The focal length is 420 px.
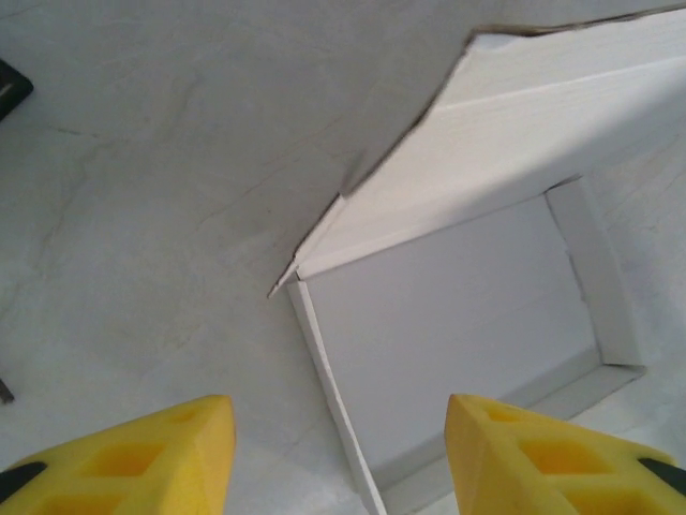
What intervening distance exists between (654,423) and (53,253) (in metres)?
0.408

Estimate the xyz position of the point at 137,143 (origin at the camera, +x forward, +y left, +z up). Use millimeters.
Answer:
(209, 100, 58)

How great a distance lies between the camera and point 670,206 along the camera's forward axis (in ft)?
1.094

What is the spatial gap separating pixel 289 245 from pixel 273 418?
0.305 feet

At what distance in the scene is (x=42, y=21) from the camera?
0.199 metres

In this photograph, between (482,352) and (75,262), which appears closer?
(75,262)

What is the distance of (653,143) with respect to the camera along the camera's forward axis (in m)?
0.332

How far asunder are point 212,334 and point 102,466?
14.9cm

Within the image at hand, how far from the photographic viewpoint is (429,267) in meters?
0.258

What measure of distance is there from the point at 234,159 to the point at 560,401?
263 mm

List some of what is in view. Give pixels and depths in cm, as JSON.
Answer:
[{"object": "paper box", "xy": [461, 322], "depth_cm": 26.3}]

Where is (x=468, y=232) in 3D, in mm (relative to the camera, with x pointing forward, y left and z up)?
(270, -85, 17)

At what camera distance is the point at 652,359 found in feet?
1.037

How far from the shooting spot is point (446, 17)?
10.84 inches

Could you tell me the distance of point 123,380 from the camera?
20.0 centimetres

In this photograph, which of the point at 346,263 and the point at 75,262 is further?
the point at 346,263

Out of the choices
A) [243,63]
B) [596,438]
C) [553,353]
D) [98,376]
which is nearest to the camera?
[596,438]

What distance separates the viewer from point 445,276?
0.859ft
